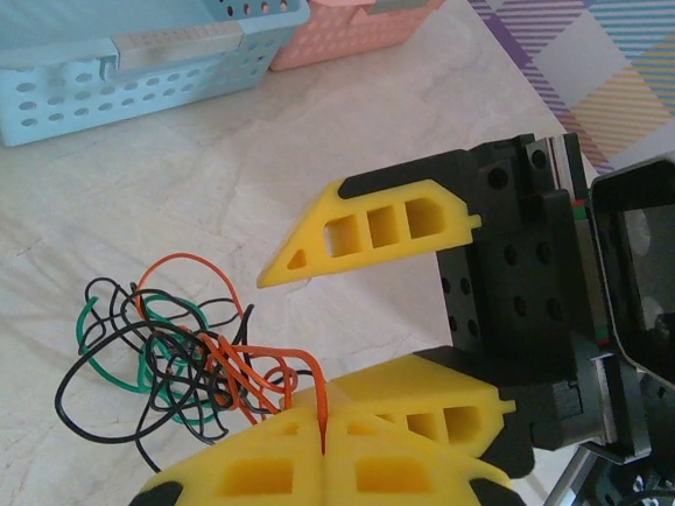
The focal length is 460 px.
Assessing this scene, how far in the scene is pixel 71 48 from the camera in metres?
0.21

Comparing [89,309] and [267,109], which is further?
[267,109]

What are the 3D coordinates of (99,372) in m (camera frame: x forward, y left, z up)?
(0.238, 0.128, -0.064)

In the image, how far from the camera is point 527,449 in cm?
12.5

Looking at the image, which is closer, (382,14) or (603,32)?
(382,14)

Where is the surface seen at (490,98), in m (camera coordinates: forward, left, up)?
(0.540, -0.177, 0.180)

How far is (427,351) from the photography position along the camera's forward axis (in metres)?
0.18

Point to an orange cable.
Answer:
[237,363]

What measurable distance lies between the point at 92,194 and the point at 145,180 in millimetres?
34

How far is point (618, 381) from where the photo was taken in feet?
0.43

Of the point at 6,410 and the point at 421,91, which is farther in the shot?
the point at 421,91

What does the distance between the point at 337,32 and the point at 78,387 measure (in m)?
0.32

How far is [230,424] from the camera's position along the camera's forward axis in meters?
0.26

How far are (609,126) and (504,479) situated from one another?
687 millimetres

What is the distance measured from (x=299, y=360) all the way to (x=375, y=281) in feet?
0.30

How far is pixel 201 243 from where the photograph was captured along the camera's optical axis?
11.74 inches

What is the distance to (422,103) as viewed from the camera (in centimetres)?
47.4

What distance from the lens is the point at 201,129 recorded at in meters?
0.33
